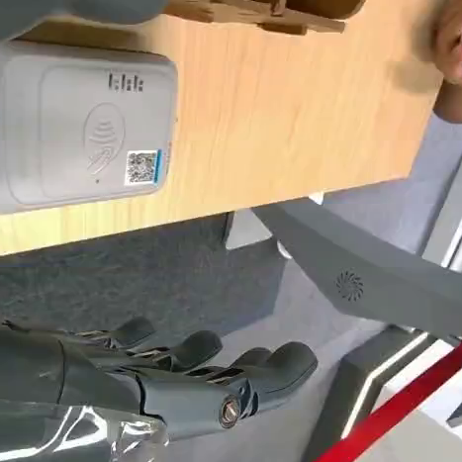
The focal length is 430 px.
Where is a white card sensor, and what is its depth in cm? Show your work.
Position in the image: (60, 123)
Opposite edges: (55, 46), (75, 203)
Span in the image = √((75 - 55)² + (203 - 46)²) = 158 px
Actual span ≈ 8.7 cm
Depth = focal length · actual span / span in the image = 430 · 8.7 / 158 = 23.7 cm
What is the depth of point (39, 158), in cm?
23.3
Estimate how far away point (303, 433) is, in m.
3.259
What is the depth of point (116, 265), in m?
1.337
